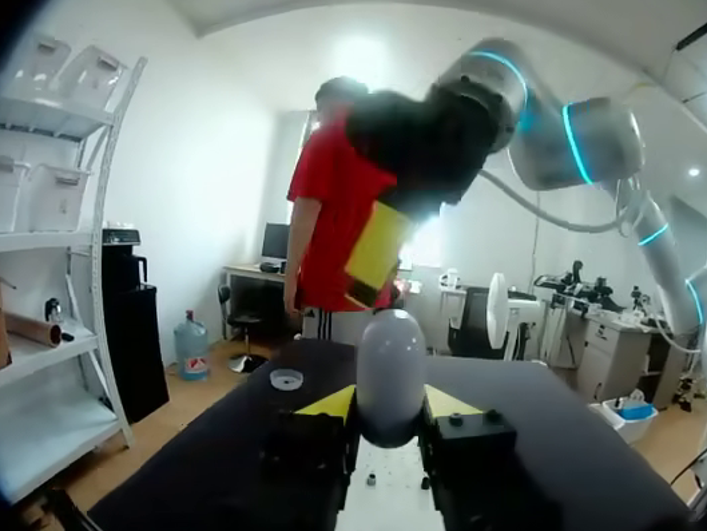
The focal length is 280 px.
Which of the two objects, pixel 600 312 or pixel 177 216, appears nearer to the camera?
pixel 600 312

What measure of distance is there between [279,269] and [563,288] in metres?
2.382

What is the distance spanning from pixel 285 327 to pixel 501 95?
2743mm

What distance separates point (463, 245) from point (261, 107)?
2449 millimetres

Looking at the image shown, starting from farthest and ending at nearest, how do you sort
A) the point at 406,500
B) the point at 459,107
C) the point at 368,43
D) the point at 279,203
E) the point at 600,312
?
the point at 279,203 > the point at 368,43 > the point at 600,312 > the point at 406,500 > the point at 459,107

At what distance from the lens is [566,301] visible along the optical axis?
1793mm

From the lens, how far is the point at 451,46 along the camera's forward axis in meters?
1.508

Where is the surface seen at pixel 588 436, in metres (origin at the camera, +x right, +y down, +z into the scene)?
(0.363, 0.270, 0.263)

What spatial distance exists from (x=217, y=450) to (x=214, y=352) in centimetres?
223.5

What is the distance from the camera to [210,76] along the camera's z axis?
1654mm

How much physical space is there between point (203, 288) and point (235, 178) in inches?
39.36

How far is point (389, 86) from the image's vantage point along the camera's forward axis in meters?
2.184

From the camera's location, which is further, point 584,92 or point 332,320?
point 584,92

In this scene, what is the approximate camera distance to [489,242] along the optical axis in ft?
8.368

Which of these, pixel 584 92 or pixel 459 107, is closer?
pixel 459 107

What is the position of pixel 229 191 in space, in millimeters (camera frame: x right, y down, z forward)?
(-1116, -656, 2280)

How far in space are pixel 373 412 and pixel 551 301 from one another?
262.8cm

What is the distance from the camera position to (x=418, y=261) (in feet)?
8.703

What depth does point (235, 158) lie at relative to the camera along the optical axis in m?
2.263

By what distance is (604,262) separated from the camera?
2176mm

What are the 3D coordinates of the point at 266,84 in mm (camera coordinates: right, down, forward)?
(-892, -1744, 2235)

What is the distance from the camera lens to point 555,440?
27.9 cm

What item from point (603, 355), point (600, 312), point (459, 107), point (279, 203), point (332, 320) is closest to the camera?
point (459, 107)
